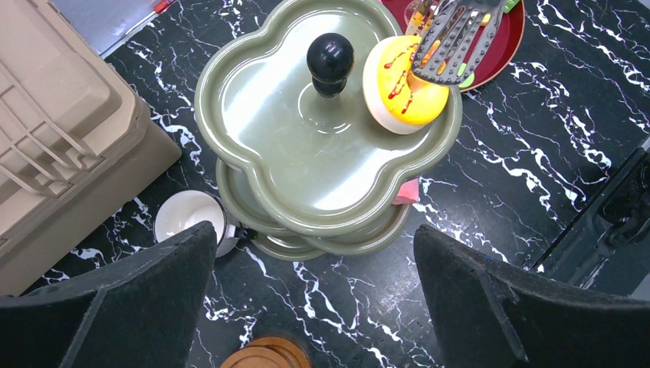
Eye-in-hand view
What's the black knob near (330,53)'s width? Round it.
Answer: Probably around 0.03 meters.
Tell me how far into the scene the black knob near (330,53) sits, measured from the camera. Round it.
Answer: Roughly 0.19 meters from the viewpoint.
